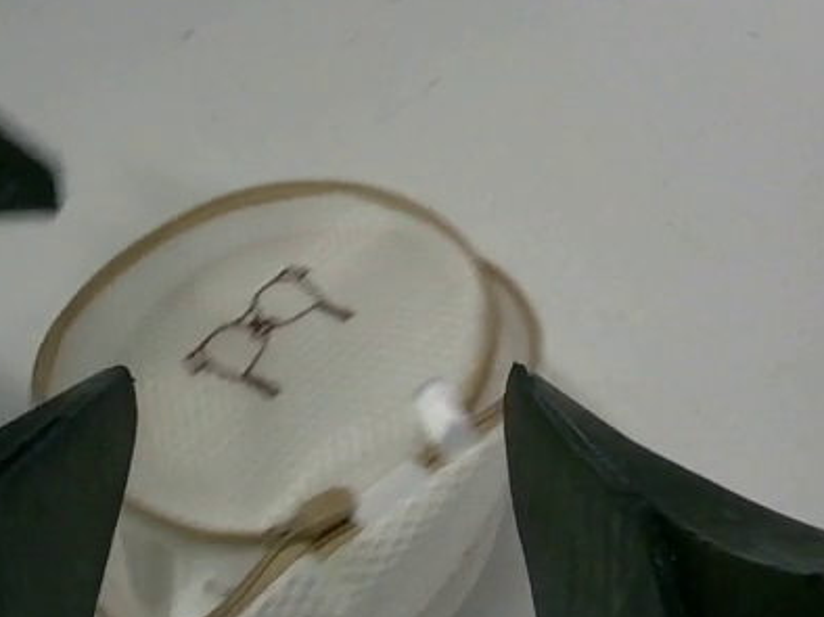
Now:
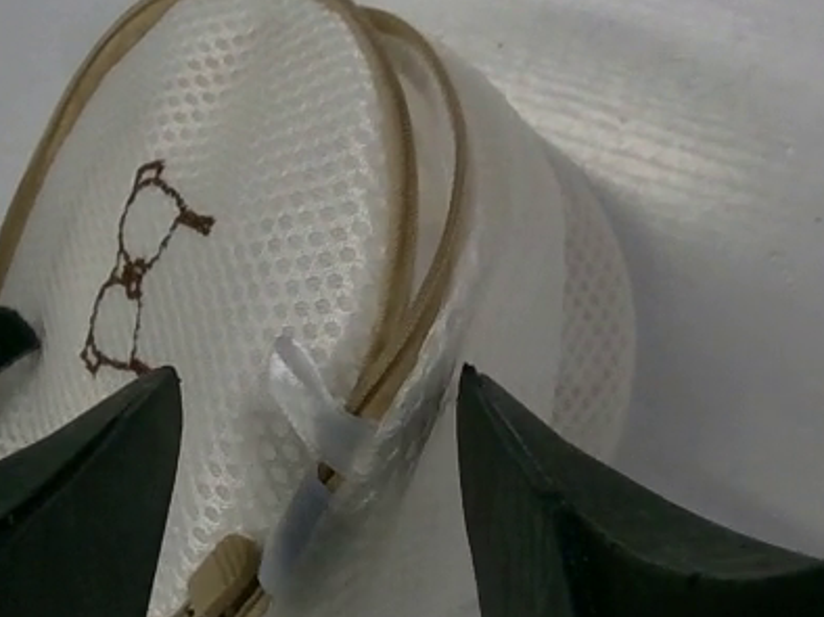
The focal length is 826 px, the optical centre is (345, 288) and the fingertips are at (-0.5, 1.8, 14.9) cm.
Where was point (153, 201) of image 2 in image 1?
[291, 291]
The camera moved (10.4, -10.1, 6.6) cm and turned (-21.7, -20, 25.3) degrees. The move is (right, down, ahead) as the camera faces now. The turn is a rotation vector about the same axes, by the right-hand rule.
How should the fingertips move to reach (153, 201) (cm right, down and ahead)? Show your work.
Same point in image 1: (291, 291)
Lens distortion: small
Corrected for the turn = (291, 291) rotated by (21.7, 20, -25.3) degrees = (518, -78)
Shift in x = 518 − 153 = 365 px
Pixels from centre = 518 − 345 = 173 px
Depth = (focal length × move right − pixels from centre × move ahead) / shift = (826 × 10.4 − 173 × 6.6) / 365 = (8590.4 − 1141.8) / 365 = 7448.6 / 365 = 20.4 cm
Right of the camera = (x − centre x) × depth / focal length = (153 − 345) × 20.4 / 826 = -4.7 cm
Down from the camera = (y − centre y) × depth / focal length = (201 − 288) × 20.4 / 826 = -2.1 cm
From the fingertips = (right, down, depth) − fingertips = (-4.7, -2.1, 20.4) − (-0.5, 1.8, 14.9) = (-4.2, -3.9, 5.5) cm
Between the fingers? no
